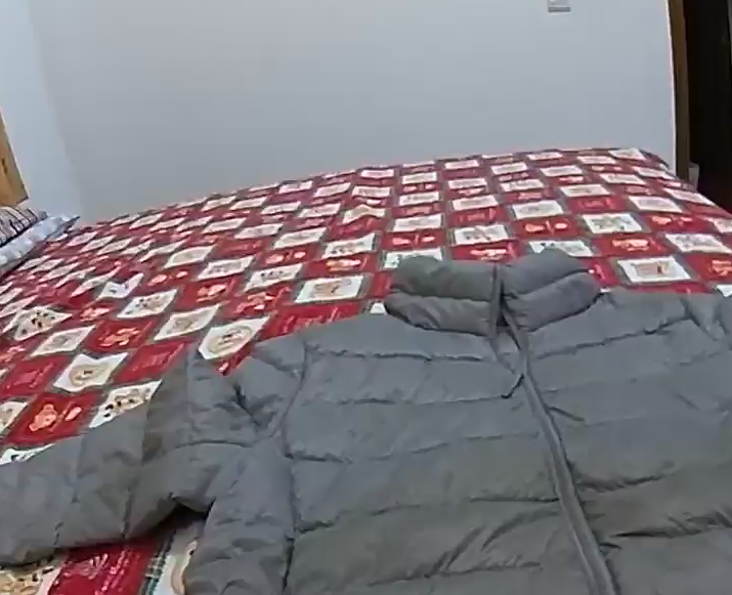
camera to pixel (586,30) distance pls Roughly 2.11m.
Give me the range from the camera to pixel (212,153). The depth is 2.39m.
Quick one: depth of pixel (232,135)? 2.36m, roughly.
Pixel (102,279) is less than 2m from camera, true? Yes
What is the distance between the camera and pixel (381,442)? Maybe 0.43m.
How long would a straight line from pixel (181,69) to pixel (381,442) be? Straight line: 2.23m.
